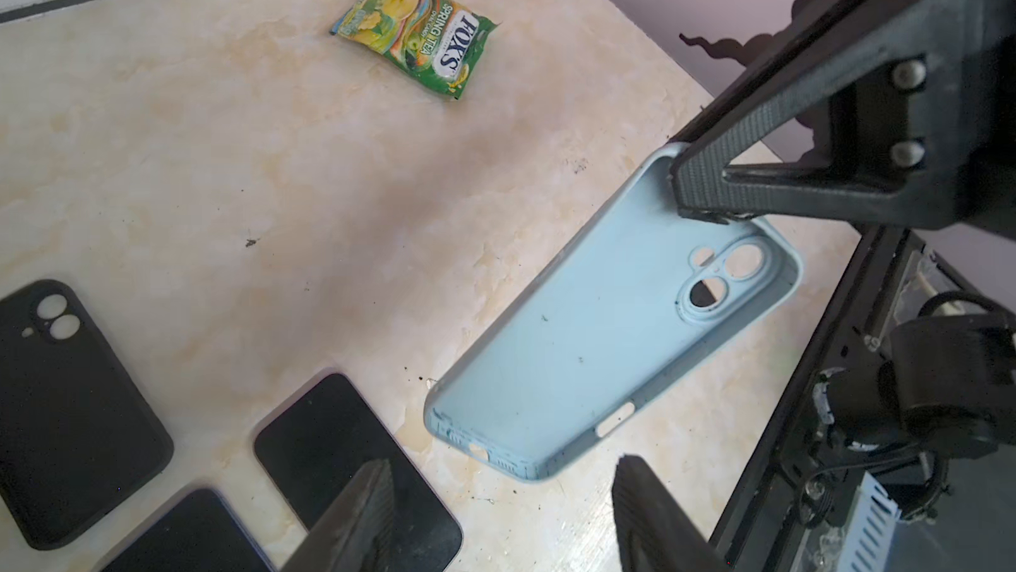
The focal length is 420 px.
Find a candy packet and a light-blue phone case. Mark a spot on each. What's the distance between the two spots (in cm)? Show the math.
Candy packet: pixel (415, 35), depth ≈ 45.9 cm
Light-blue phone case: pixel (597, 354), depth ≈ 17.6 cm
Offset in the image plane ≈ 28.5 cm
Depth offset = 45.9 − 17.6 = 28.3 cm
Distance = √(offset in the image plane² + depth offset²) = √(28.5² + 28.3²) = 40.2 cm
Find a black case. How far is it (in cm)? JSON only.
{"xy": [49, 413], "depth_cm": 26.4}
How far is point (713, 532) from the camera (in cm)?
34.0
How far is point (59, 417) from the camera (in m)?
0.265
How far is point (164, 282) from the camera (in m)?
0.316
